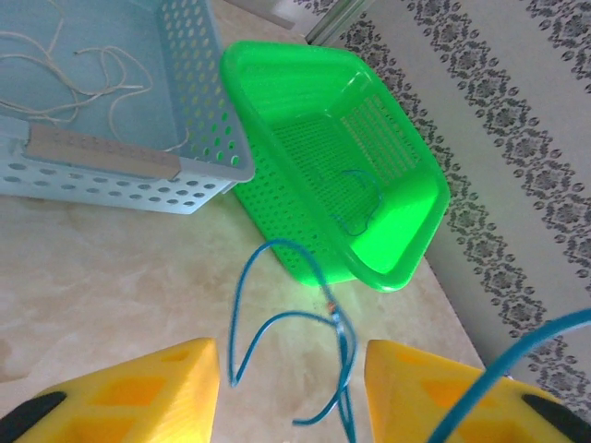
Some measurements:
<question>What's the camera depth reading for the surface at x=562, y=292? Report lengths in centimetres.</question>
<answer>Approx. 56.6 centimetres</answer>
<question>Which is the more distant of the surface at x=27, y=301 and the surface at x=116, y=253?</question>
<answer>The surface at x=116, y=253</answer>
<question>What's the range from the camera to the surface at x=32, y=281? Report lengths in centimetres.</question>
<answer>Approx. 21.7 centimetres</answer>
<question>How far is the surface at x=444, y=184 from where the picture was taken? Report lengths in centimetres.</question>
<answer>Approx. 55.5 centimetres</answer>
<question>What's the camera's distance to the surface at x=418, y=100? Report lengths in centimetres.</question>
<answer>Approx. 67.4 centimetres</answer>
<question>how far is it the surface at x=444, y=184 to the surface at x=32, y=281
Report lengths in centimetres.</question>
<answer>Approx. 52.8 centimetres</answer>
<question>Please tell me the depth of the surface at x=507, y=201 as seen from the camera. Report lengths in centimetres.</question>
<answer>Approx. 60.0 centimetres</answer>
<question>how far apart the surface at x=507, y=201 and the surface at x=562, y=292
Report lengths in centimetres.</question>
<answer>Approx. 16.3 centimetres</answer>
